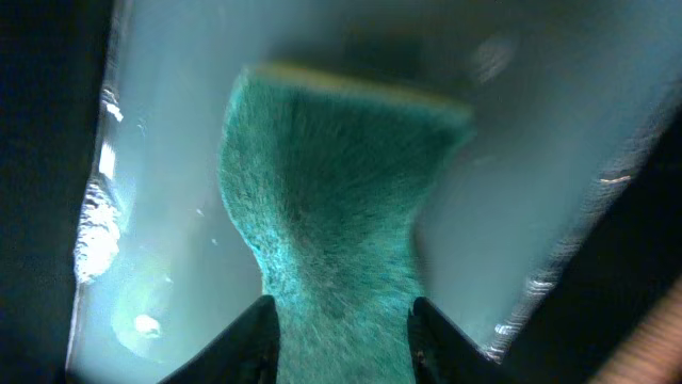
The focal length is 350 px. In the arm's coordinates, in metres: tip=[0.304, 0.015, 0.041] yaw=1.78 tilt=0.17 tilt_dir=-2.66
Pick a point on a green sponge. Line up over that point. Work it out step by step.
Green sponge: at (342, 143)
Spot straight below the gripper: (342, 283)
Error right in the picture ≈ 0.000 m
Error up in the picture ≈ 0.045 m
Picture right, in the arm's axes = (cos(yaw), sin(yaw)) = (cos(1.78), sin(1.78)) = (-0.208, 0.978)
Picture up, in the arm's axes = (-sin(yaw), cos(yaw)) = (-0.978, -0.208)
Move = error right × picture right + error up × picture up = 0.000 × (-0.208, 0.978) + 0.045 × (-0.978, -0.208) = (-0.044, -0.009) m
Target = tip + move = (0.304, 0.015) + (-0.044, -0.009) = (0.260, 0.006) m
Length of the move = √((-0.044)² + (-0.009)²) = 0.045 m
Lined up before the move (within 0.02 m)? 0.045 ≥ 0.02, so no
